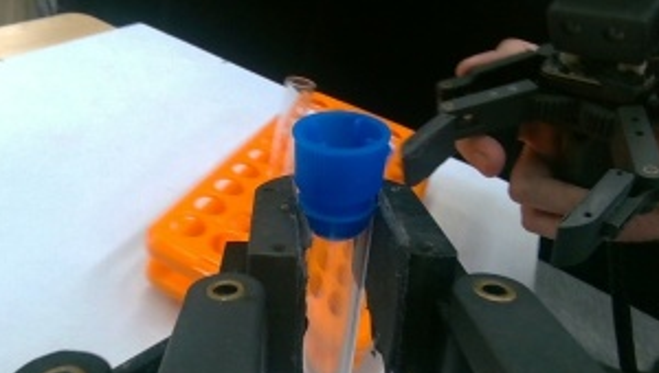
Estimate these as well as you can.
Between the spot at pixel (49, 42) and the spot at pixel (247, 12), which is further from where the shot was taken?
The spot at pixel (247, 12).
I want the depth gap: how far behind the spot at pixel (132, 73) is the spot at pixel (363, 62)?
63.9 centimetres.
What depth would a depth sensor at the camera report for the spot at pixel (106, 20)?
134.0 centimetres.
How far is the spot at pixel (38, 207) from me, looking through this camera?
28.5 centimetres.
Checking: how far is the spot at pixel (146, 170) from my camera right now?
34.8 centimetres.
How far is it from the spot at pixel (132, 73) over to the spot at pixel (146, 170)?
16.4 centimetres.
